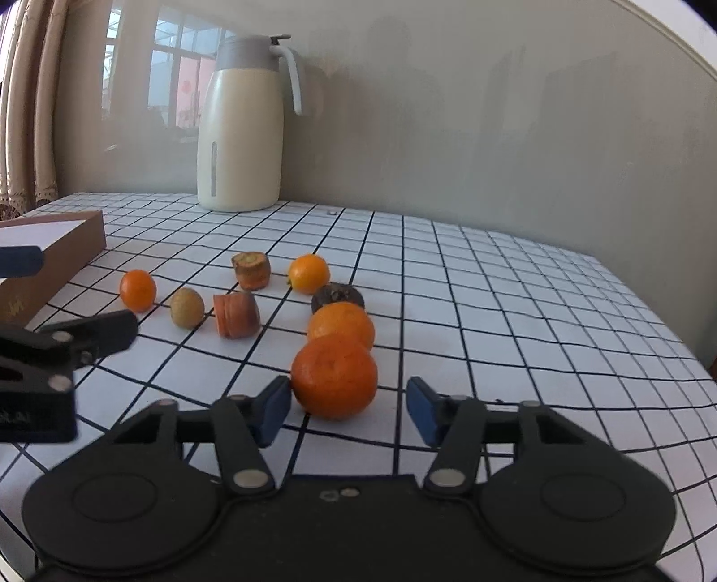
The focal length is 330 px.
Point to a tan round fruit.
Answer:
[187,307]

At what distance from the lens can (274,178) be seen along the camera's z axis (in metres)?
0.477

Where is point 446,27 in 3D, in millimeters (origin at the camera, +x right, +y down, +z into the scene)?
(153, -450, 386)

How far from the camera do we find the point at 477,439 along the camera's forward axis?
7.1 cm

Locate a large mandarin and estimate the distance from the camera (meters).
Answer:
(334, 376), 0.148 meters

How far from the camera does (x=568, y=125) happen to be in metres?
0.424

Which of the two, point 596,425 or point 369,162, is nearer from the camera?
point 596,425

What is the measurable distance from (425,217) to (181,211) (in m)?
0.402

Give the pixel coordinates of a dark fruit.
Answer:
(337,298)

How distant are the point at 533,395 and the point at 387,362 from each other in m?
0.103

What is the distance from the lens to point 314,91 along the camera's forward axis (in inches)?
18.48

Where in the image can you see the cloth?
[538, 314]

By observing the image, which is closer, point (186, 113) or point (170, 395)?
point (170, 395)

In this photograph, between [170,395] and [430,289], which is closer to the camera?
[170,395]

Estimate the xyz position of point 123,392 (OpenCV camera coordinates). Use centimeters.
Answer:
(-13.3, 5.1, 15.7)

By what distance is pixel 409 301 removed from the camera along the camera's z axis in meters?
0.288

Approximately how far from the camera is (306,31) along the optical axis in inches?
16.38

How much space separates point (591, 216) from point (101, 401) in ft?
2.359

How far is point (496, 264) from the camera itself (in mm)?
396

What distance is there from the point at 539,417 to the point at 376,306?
0.200 meters

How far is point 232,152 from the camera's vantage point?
416 mm
